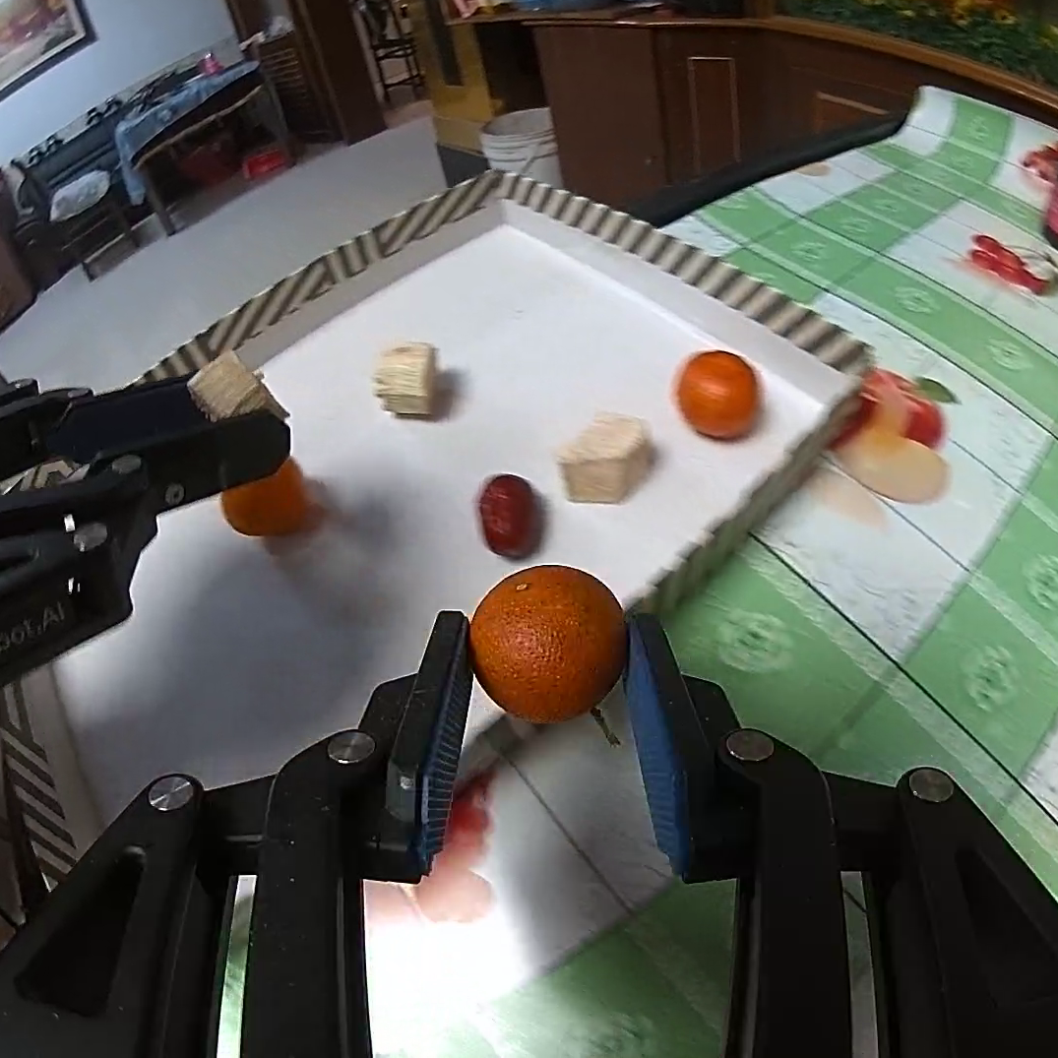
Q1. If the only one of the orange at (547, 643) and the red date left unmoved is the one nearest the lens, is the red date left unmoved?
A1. no

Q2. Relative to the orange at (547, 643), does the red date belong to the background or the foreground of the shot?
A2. the background

